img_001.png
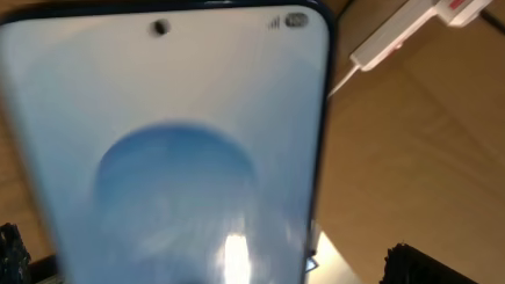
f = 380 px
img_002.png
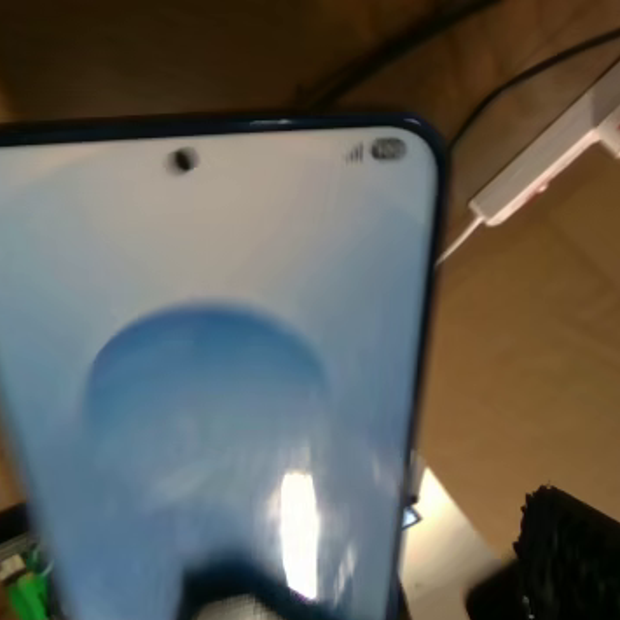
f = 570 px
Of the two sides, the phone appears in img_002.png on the left.
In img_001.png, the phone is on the left.
